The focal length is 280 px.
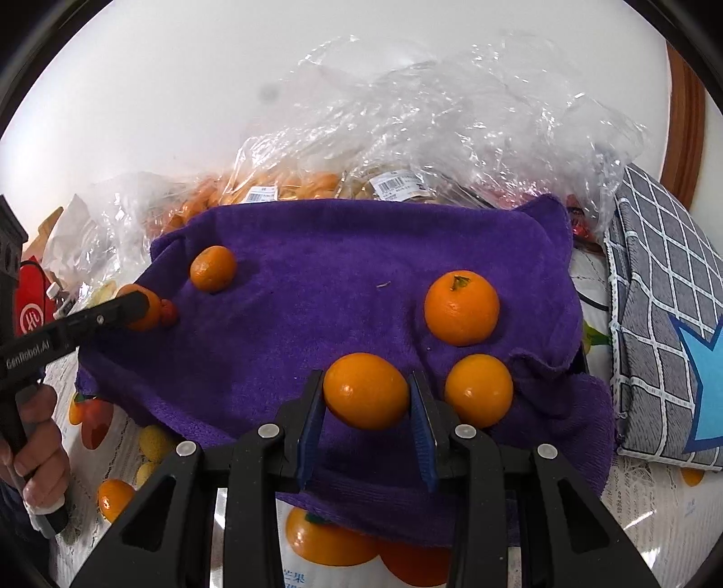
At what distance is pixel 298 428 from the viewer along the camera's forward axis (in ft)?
0.262

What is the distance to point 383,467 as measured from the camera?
0.113 meters

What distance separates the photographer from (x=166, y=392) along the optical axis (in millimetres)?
143

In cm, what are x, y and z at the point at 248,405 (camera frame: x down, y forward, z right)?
(5.5, 14.1, -6.7)

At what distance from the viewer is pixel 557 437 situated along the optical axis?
0.098 metres

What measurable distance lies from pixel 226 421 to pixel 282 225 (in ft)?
0.607

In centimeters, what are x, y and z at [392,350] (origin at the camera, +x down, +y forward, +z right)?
(2.4, 15.5, 1.4)

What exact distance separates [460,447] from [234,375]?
5.42 inches

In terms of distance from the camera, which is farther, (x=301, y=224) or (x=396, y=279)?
(x=301, y=224)

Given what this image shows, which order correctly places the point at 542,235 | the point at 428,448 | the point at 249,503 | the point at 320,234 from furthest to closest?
1. the point at 320,234
2. the point at 542,235
3. the point at 428,448
4. the point at 249,503

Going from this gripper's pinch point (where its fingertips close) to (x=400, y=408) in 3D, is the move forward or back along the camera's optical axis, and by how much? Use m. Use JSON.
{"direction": "back", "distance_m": 0.027}

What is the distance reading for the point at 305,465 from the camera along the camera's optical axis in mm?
71

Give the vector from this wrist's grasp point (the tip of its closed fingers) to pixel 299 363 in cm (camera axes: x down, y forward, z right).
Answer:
(-0.4, 2.8, -4.1)

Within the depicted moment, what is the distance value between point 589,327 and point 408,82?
1.024 ft

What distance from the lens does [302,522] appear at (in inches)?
3.83

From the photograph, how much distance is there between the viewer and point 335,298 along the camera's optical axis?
0.192 metres

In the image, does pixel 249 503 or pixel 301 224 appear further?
pixel 301 224

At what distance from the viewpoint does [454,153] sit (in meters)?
0.236

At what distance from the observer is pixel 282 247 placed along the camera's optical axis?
0.247 metres

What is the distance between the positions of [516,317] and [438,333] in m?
0.056

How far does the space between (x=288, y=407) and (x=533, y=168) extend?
0.262 meters

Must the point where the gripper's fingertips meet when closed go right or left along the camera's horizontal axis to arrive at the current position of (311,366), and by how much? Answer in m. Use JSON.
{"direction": "left", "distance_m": 0.033}

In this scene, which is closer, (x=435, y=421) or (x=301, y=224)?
(x=435, y=421)

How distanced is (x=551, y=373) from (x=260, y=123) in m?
0.400

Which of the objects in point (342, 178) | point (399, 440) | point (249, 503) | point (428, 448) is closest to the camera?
point (249, 503)

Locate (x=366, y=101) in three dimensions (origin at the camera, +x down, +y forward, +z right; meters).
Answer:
(-0.240, 0.261, -0.001)

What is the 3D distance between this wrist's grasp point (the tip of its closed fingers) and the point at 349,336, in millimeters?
44
